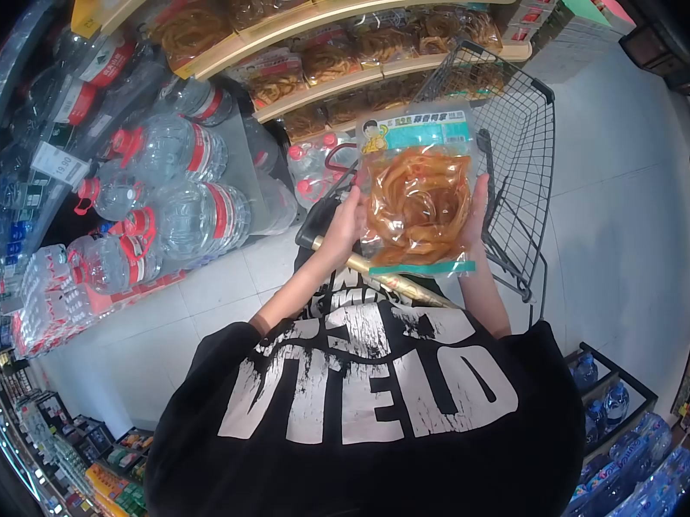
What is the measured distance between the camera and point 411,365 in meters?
0.263

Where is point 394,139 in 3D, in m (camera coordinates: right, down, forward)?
(0.072, -0.174, 0.357)

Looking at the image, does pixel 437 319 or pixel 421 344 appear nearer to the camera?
pixel 421 344

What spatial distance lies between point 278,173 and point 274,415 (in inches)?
51.04

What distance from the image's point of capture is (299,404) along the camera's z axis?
0.201 m

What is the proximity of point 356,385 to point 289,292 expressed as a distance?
17.8cm

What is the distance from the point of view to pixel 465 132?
307 millimetres

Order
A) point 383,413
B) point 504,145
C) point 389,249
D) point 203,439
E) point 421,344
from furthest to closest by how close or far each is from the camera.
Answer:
point 504,145 > point 389,249 > point 421,344 > point 383,413 > point 203,439

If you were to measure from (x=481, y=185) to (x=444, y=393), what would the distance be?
0.847 ft

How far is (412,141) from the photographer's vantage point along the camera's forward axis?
34.7 cm

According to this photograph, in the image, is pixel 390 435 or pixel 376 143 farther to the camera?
pixel 376 143

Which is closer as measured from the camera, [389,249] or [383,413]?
[383,413]

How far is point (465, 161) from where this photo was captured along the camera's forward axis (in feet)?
1.055

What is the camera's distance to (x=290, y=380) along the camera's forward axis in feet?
0.718

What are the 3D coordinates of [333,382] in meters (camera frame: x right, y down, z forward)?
(-0.011, 0.120, 0.237)

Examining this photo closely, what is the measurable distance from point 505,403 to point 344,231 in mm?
292

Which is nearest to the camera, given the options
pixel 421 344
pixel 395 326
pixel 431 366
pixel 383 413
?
pixel 383 413

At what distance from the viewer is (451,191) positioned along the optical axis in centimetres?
33.5

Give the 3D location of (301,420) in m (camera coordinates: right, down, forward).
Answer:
(-0.036, 0.135, 0.189)

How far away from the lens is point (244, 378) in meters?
0.236

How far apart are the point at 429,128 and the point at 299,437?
0.393 metres

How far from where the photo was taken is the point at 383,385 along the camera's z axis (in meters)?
0.247

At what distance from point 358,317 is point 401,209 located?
16.6cm
